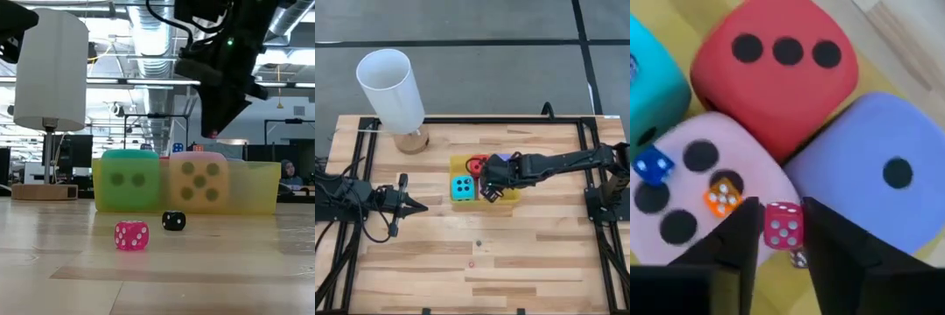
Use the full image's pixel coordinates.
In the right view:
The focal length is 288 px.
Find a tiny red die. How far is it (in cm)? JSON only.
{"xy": [781, 225], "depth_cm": 9.8}
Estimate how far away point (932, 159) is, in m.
0.155
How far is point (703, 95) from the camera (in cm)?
17.1
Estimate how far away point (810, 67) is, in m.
0.153
